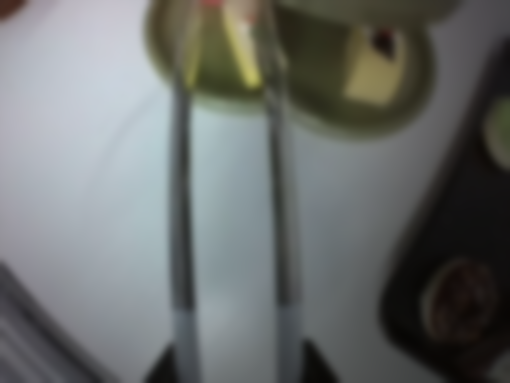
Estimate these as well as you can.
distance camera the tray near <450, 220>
221 mm
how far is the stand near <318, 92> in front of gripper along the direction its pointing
173 mm
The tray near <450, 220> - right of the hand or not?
yes
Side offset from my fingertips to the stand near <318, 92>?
59 mm to the right
